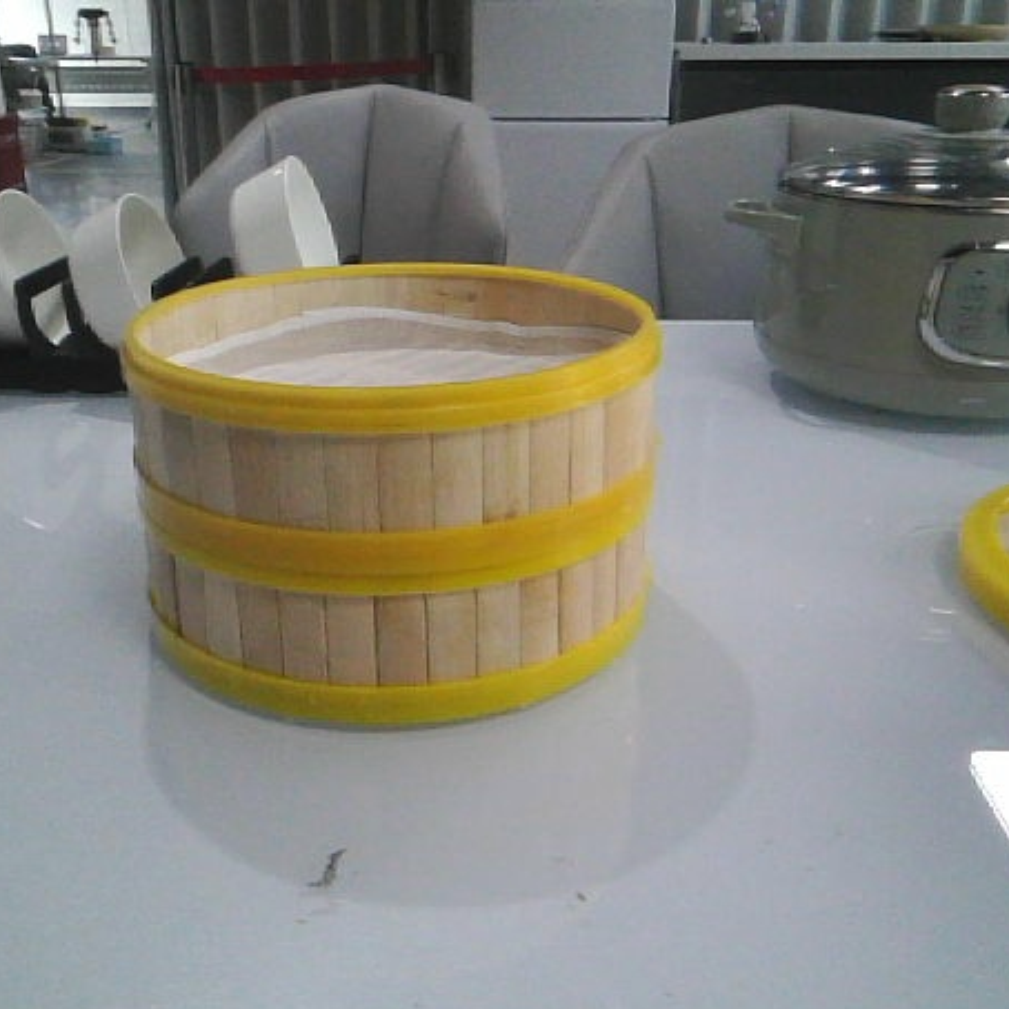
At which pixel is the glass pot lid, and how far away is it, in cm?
(974, 152), 69.8 cm
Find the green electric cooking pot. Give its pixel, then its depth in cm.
(934, 310), 64.2 cm
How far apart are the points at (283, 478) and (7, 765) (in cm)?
14.4
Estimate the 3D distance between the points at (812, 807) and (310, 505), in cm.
19.6
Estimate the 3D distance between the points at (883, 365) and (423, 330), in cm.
29.9
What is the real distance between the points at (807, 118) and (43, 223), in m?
0.754
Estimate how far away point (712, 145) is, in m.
1.101
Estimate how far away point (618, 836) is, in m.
0.353
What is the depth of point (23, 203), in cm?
80.9
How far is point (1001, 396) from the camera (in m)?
0.653
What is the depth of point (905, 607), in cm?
48.6
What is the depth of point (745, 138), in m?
1.111
